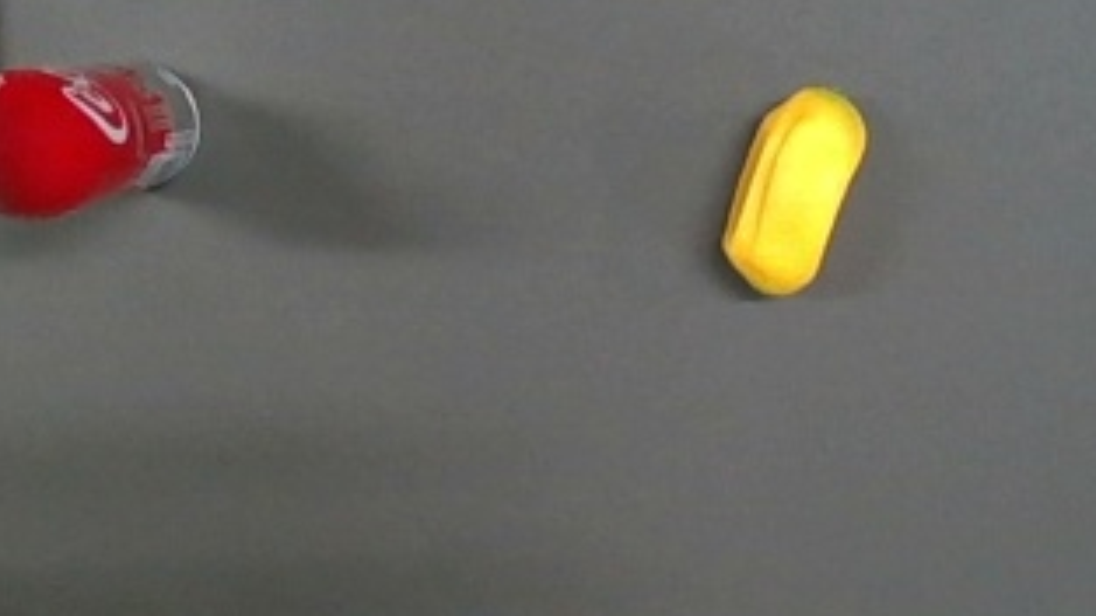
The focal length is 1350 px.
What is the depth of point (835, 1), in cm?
55.0
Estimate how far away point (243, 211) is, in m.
0.57
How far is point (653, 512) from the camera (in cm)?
59.1
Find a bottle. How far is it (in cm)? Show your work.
Position in the image: (36, 141)
Edges: (30, 70), (39, 216)
Apparent size = √((39 - 30)² + (216 - 70)²) = 146 px
Real size ≈ 5.1 cm
Distance from the camera = focal length × real size / apparent size = 1350 × 5.1 / 146 = 47.2 cm
